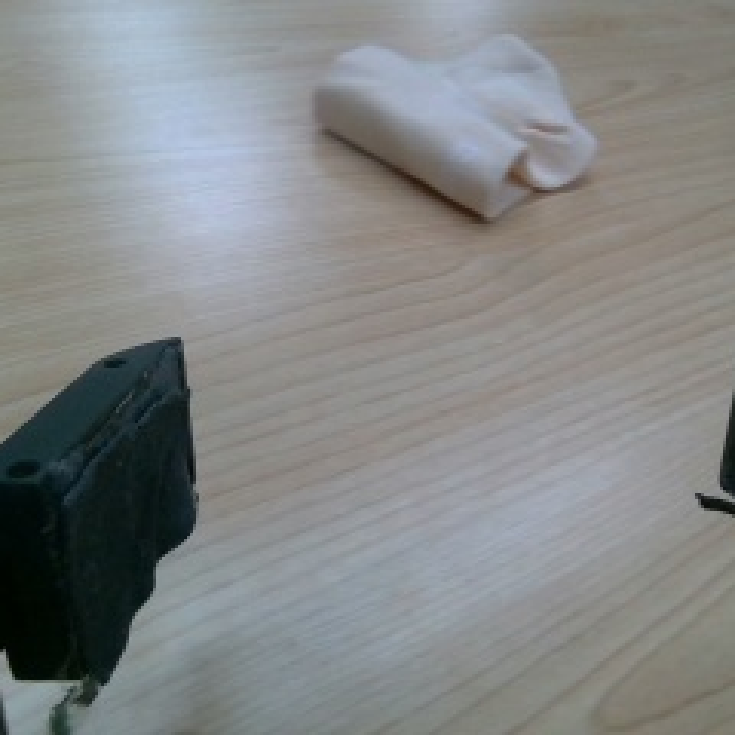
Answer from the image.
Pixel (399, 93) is 23 mm above the table.
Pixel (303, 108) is 0 mm above the table.
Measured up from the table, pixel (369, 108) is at 19 mm.
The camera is 140 mm above the table.
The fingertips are 51 mm off the table.
